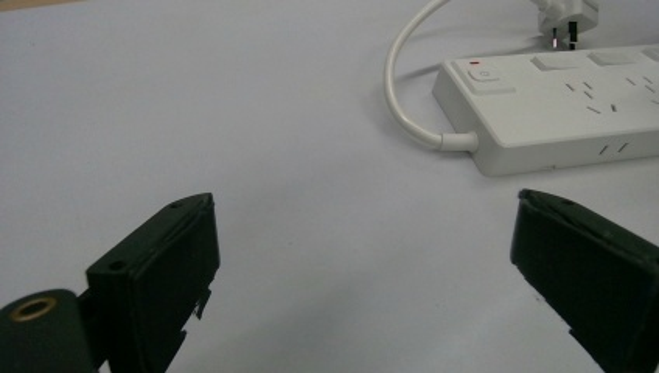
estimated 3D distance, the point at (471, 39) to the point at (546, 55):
7.8 cm.
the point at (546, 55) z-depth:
23.3 cm.
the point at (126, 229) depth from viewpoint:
16.7 cm.
